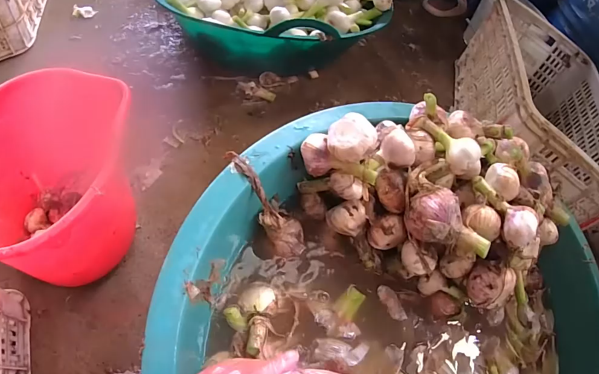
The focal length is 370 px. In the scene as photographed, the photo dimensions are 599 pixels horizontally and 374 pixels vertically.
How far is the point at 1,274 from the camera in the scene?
0.489m

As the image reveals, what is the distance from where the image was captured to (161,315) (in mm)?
338

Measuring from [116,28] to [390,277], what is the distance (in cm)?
86.9

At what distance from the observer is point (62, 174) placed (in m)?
0.548

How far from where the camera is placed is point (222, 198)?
0.416 metres

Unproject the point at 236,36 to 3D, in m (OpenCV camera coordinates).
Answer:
(-0.111, -0.298, 0.676)

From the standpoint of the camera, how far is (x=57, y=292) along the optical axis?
0.500 metres

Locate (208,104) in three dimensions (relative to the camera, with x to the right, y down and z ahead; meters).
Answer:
(-0.183, -0.176, 0.745)

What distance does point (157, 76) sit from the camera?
0.748m

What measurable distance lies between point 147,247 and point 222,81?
0.410 meters

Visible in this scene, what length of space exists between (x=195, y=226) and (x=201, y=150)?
12.46 inches

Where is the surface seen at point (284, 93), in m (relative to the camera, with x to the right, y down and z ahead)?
(-0.029, -0.207, 0.803)

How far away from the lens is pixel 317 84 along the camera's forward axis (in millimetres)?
841

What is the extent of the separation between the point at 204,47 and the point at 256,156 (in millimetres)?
411

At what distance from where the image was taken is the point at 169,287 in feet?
1.162

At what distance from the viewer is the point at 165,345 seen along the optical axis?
0.321 m
